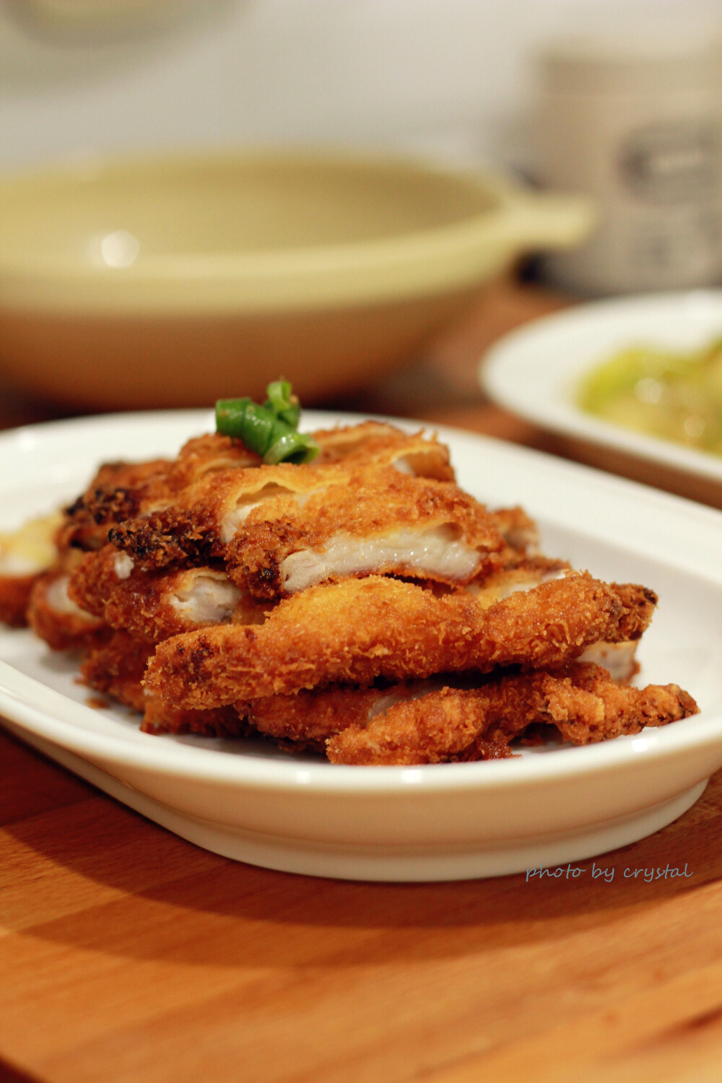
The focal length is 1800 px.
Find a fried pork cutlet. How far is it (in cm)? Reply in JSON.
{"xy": [393, 638], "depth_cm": 40.4}
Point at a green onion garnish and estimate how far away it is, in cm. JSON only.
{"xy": [268, 424], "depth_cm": 44.9}
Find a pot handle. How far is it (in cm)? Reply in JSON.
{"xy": [544, 219], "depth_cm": 68.0}
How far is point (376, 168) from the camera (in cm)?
76.8
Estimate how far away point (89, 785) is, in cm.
43.4
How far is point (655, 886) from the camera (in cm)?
39.2
